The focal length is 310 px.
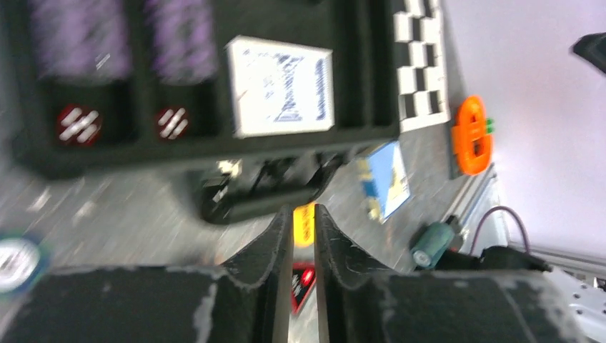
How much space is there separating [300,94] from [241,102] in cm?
5.5

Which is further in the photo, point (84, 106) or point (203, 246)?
point (203, 246)

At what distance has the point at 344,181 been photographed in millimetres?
375

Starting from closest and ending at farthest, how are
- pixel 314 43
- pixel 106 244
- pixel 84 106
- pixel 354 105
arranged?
pixel 84 106, pixel 106 244, pixel 314 43, pixel 354 105

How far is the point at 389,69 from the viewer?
0.342m

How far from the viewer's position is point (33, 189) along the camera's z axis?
0.631ft

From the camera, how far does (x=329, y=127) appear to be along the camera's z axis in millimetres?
274

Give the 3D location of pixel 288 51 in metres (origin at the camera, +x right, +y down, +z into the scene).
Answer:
(-0.015, -0.094, 0.241)

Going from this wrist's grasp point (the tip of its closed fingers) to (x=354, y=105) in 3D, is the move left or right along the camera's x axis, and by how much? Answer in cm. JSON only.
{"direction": "right", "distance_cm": 4.9}

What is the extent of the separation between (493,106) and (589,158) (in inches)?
7.26

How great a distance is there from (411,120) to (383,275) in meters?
0.465

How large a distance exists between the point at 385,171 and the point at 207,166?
0.246 metres

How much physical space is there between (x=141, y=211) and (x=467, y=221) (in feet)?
1.894

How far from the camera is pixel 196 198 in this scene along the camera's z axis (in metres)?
0.259

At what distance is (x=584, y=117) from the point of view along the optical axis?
51.8cm

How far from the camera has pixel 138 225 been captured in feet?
0.760

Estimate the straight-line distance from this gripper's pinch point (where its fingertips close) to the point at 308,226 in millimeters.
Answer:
193

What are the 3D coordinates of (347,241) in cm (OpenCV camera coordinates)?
(1.3, 2.2, 9.8)

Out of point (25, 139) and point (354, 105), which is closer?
point (25, 139)

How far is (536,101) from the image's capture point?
0.548 m

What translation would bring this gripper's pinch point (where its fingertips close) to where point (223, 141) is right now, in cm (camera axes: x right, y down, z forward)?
(-5.7, -4.0, 6.6)

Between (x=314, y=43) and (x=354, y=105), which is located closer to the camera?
(x=314, y=43)

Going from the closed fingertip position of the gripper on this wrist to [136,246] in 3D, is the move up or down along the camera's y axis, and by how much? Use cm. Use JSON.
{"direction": "down", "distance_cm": 3.7}

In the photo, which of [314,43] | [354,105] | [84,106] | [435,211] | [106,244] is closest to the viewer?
[84,106]

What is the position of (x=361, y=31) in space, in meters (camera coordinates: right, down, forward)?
(0.053, -0.138, 0.302)

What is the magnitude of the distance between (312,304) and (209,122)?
0.240 meters

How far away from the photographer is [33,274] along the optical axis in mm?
192
